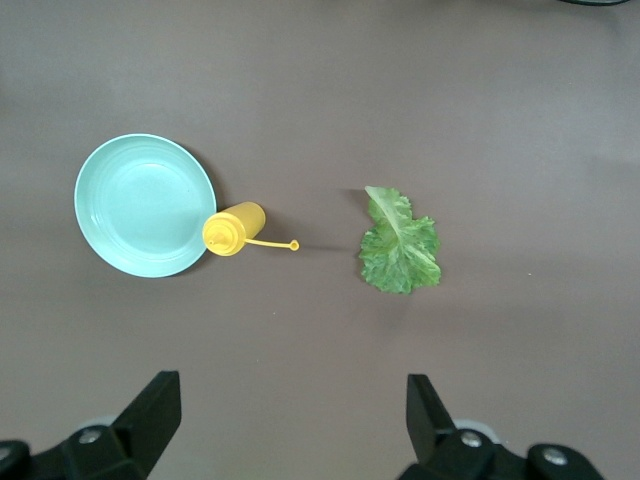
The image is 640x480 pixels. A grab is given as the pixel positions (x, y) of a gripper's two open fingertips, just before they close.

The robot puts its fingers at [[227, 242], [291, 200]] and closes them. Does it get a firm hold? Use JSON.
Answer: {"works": false, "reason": "finger_hits_object"}

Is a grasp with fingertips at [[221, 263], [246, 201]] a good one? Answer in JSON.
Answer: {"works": true}

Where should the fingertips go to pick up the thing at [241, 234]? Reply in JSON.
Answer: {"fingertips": [[210, 206], [246, 255]]}

